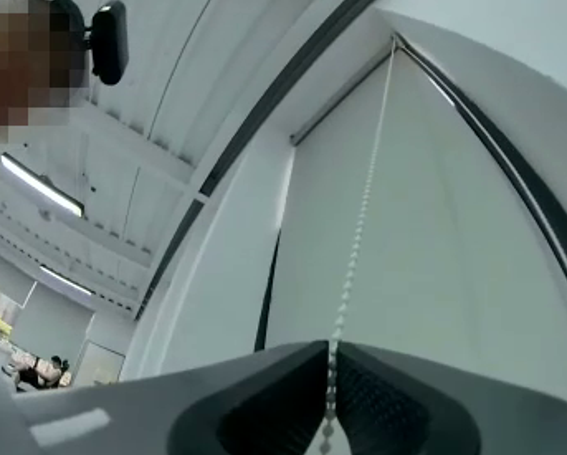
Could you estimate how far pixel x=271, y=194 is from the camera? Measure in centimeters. 103.7
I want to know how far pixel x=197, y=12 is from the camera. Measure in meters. 1.132
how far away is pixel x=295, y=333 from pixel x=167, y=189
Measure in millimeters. 2068
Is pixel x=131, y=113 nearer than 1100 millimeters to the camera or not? no
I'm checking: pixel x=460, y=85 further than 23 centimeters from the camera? yes
